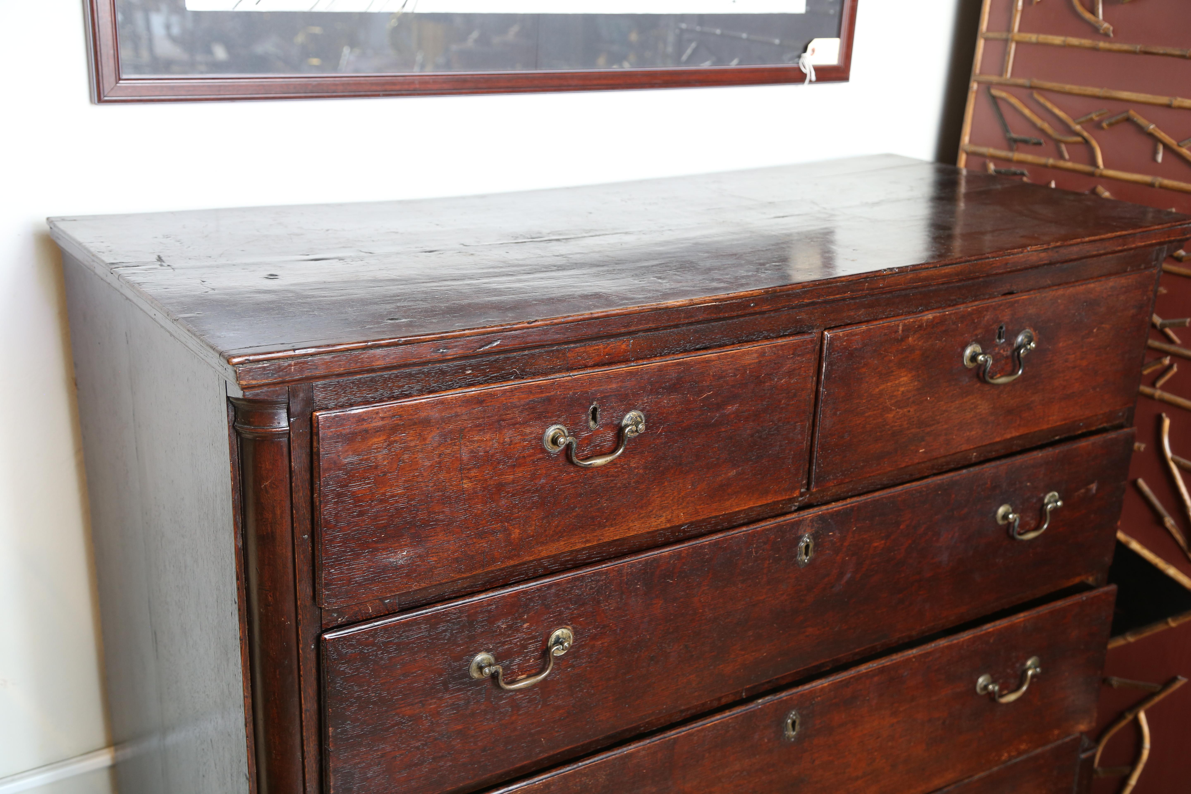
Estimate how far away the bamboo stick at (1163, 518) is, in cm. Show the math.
Edge pixels: (1136, 478), (1190, 554)
Actual size ≈ 15.3 cm
Size in the image = √((1190 - 1136)² + (554 - 478)²) = 93 px
Focal length ≈ 1090 px
Depth = focal length × actual size / size in the image = 1090 × 15.3 / 93 = 179.3 cm
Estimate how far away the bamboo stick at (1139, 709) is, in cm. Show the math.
Edge pixels: (1094, 767), (1186, 677)
Actual size ≈ 22.0 cm
Size in the image = √((1186 - 1094)² + (767 - 677)²) = 129 px
Depth = focal length × actual size / size in the image = 1090 × 22.0 / 129 = 185.9 cm
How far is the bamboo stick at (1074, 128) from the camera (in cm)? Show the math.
Edge pixels: (1035, 91), (1104, 166)
Actual size ≈ 17.1 cm
Size in the image = √((1104 - 1035)² + (166 - 91)²) = 102 px
Depth = focal length × actual size / size in the image = 1090 × 17.1 / 102 = 182.7 cm
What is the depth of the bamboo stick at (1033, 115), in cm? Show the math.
Edge pixels: (990, 88), (1078, 143)
Actual size ≈ 18.0 cm
Size in the image = √((1078 - 990)² + (143 - 88)²) = 104 px
Depth = focal length × actual size / size in the image = 1090 × 18.0 / 104 = 188.7 cm
